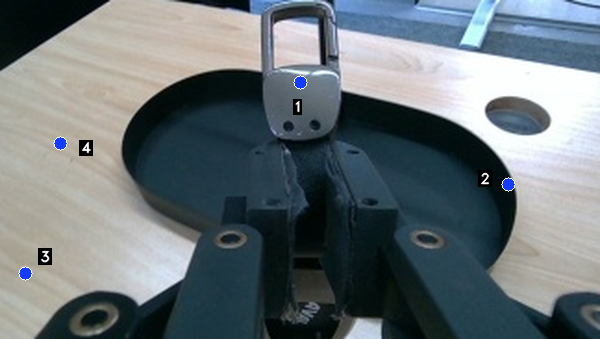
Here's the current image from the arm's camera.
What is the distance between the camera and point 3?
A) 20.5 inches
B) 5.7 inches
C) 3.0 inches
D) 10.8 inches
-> D
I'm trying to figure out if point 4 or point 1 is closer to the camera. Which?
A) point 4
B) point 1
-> B
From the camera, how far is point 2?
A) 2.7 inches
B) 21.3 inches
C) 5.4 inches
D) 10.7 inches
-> D
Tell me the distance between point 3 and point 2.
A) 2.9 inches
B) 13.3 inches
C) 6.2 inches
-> B
